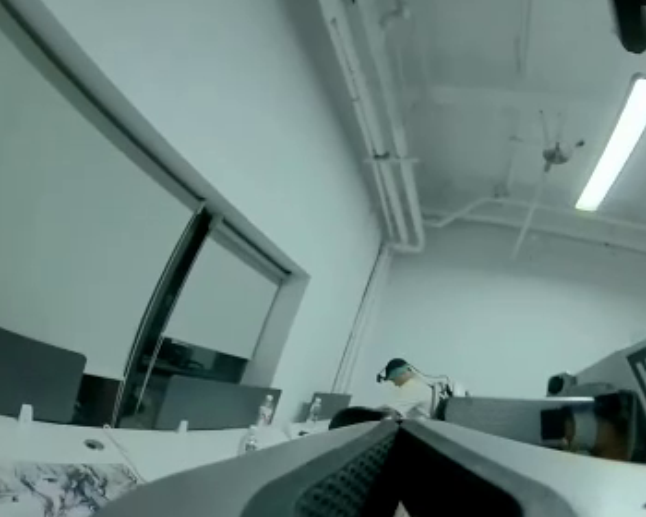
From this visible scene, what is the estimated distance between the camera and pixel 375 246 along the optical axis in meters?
2.96

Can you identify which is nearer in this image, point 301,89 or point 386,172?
point 301,89

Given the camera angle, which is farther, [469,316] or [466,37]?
[469,316]

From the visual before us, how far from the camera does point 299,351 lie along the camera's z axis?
191.2 cm

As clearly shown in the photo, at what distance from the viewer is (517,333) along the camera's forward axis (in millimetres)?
2316

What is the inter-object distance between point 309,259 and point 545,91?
2242 mm

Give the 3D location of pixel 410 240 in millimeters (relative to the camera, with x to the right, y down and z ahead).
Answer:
(996, -215, 3101)

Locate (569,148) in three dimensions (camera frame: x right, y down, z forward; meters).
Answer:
(1.493, -0.754, 1.277)

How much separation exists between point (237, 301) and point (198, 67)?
118.4cm

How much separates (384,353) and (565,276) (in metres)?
2.25

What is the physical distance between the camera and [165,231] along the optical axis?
46.18 inches

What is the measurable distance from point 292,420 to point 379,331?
1372 millimetres

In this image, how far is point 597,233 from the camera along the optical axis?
220.4cm

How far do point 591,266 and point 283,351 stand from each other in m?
3.36

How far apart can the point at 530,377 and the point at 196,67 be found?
332.4 centimetres

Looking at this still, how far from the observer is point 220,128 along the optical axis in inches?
45.26

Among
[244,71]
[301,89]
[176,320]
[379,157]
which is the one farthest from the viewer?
[379,157]

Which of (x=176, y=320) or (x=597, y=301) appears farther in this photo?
(x=597, y=301)

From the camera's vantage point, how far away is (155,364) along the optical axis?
1.27 metres

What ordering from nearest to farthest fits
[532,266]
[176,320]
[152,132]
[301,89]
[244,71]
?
[152,132] < [244,71] < [176,320] < [301,89] < [532,266]

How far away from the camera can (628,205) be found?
1841 mm

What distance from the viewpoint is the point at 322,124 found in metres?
1.77

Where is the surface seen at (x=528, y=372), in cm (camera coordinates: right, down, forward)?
(198.3, 111.7, 210.5)
